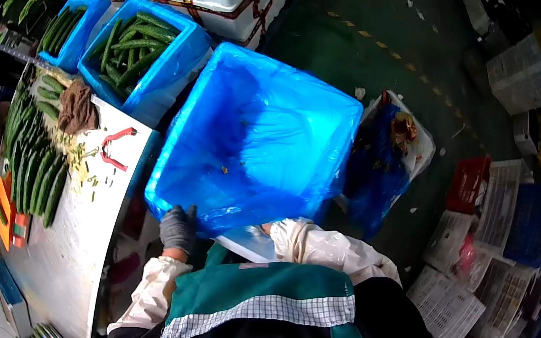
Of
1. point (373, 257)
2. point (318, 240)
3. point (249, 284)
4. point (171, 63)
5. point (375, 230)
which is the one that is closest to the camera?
point (249, 284)

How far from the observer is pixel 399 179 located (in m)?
0.883

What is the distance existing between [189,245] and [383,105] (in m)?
0.993

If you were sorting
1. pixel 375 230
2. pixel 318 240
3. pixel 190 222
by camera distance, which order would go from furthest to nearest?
pixel 375 230
pixel 190 222
pixel 318 240

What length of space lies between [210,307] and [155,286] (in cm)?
17.9

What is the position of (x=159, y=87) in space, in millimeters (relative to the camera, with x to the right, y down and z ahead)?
(-326, -249, 565)

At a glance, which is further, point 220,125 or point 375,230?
point 375,230

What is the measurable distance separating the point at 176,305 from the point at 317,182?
35.7 centimetres

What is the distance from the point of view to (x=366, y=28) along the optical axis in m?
1.172

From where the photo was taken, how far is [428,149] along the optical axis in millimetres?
881

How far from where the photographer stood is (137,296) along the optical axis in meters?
0.304

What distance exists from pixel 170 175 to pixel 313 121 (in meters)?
0.426

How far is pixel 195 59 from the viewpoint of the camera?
1.996 feet

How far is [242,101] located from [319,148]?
26.4cm

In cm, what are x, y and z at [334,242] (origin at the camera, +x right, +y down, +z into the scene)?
(10.9, 12.1, 34.2)

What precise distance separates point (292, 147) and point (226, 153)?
19.7 centimetres

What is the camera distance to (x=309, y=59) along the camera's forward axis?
3.848ft

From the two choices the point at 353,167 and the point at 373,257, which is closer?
the point at 373,257

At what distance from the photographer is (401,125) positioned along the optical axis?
2.709 feet

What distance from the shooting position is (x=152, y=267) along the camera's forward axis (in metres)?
0.350

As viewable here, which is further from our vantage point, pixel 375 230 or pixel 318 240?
pixel 375 230

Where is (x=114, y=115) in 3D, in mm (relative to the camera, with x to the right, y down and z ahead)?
(-401, -143, 453)

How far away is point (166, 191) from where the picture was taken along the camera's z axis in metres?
0.486
